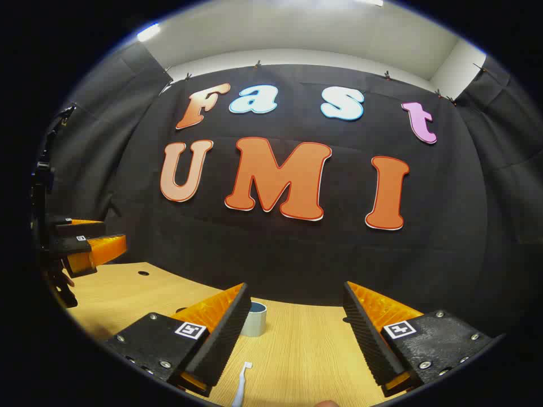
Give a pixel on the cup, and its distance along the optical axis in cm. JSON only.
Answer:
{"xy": [255, 320], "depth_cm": 33.6}

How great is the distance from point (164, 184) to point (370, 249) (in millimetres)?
896

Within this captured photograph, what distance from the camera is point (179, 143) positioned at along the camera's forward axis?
72.0cm

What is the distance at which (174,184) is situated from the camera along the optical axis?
2.305 ft

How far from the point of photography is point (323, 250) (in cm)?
57.6

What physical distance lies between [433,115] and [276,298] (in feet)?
4.036

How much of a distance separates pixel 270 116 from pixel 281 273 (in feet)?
2.265

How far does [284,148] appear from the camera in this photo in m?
0.620

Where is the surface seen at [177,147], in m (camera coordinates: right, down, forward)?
(-0.437, -0.288, 0.718)

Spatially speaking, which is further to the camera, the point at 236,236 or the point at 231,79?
the point at 231,79

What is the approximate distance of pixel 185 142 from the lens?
28.17 inches

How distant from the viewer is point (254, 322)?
1.094 ft

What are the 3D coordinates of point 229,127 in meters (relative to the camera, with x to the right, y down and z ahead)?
(-0.183, -0.356, 0.680)

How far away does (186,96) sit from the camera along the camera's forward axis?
0.792 m

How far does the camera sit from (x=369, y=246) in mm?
541

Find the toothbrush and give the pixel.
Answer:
(240, 392)

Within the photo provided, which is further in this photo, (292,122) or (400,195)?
(292,122)

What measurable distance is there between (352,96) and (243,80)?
0.555 m

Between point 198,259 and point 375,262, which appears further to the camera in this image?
point 198,259
